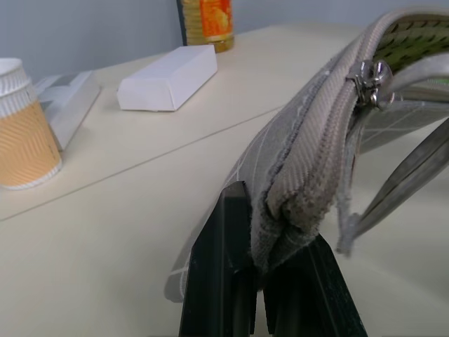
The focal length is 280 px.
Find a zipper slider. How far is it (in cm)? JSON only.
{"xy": [370, 75], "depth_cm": 6.3}
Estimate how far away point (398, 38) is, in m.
0.077
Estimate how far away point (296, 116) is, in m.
0.064
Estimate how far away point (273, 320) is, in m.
0.064
